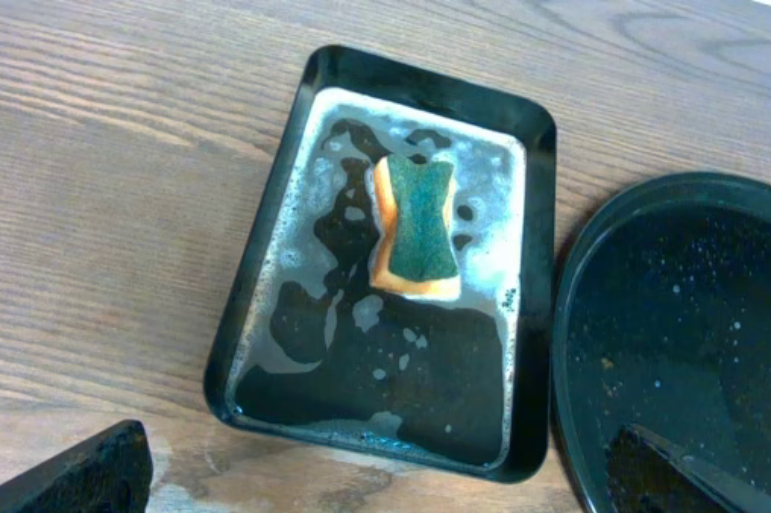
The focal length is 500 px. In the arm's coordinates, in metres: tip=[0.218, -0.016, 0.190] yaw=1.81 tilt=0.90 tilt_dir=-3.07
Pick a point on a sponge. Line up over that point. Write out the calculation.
Sponge: pixel (415, 266)
Spot straight below the gripper: (304, 479)
Gap right in the picture ≈ 0.057 m
Gap up in the picture ≈ 0.121 m
Picture right, in the arm's axes = (cos(yaw), sin(yaw)) = (cos(1.81), sin(1.81)) = (-0.237, 0.972)
Picture up, in the arm's axes = (-sin(yaw), cos(yaw)) = (-0.972, -0.237)
Move = gap right × picture right + gap up × picture up = 0.057 × (-0.237, 0.972) + 0.121 × (-0.972, -0.237) = (-0.131, 0.027) m
New position = tip + move = (0.218, -0.016) + (-0.131, 0.027) = (0.087, 0.011) m
Distance to move = √((-0.131)² + 0.027²) = 0.134 m
Lined up before moving (within 0.02 m)? 0.134 ≥ 0.02, so no
